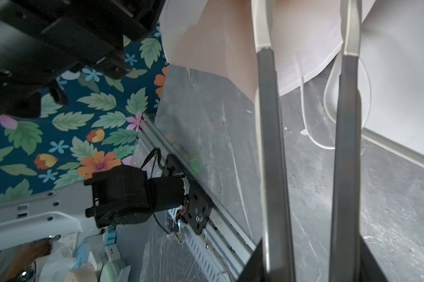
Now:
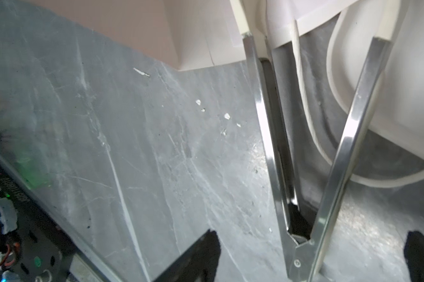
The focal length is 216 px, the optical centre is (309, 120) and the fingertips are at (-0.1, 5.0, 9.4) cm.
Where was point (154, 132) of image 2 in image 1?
[253, 139]
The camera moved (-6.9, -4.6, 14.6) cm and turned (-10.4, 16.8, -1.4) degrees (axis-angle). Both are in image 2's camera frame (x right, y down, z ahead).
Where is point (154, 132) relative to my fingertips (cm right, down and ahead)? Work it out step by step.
Same point in image 1: (253, 139)
Lens distortion: small
Corrected for the turn = (253, 139) rotated by (10.4, -16.8, 1.4) degrees = (177, 97)
Disparity in y = 97 - 132 = -35 px
Pixels from centre = 97 - 120 = -23 px
Depth = (focal length · move down - pixels from centre · move ahead) / disparity = (216 · (-4.6) - (-23) · 14.6) / (-35) = (-993.6 - (-335.8)) / (-35) = -657.8 / (-35) = 18.8 cm
Right of the camera = (x - centre x) · depth / focal length = (154 - 309) · 18.8 / 216 = -13.5 cm
Down from the camera = (y - centre y) · depth / focal length = (132 - 120) · 18.8 / 216 = 1.0 cm
Offset = (right, down, depth) - fingertips = (-13.5, 1.0, 18.8) - (-0.1, 5.0, 9.4) = (-13.4, -4.0, 9.4) cm
Would closing now pinch that exact spot? no
